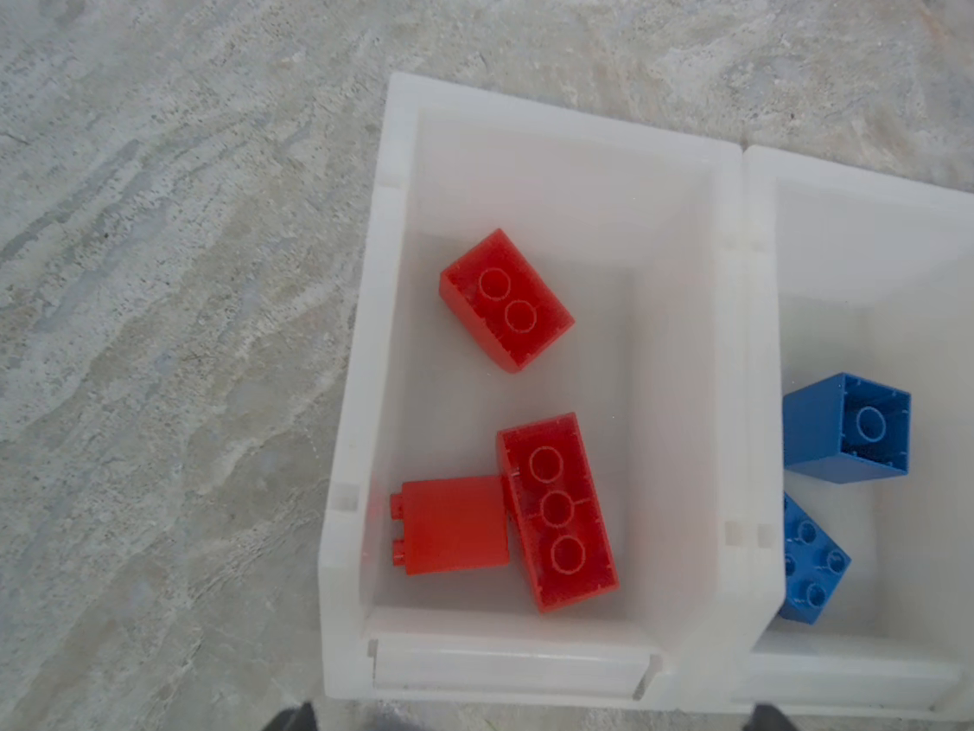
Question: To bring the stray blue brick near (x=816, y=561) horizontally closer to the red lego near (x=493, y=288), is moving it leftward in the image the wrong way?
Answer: no

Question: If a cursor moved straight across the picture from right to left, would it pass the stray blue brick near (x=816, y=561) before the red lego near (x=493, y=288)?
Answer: yes

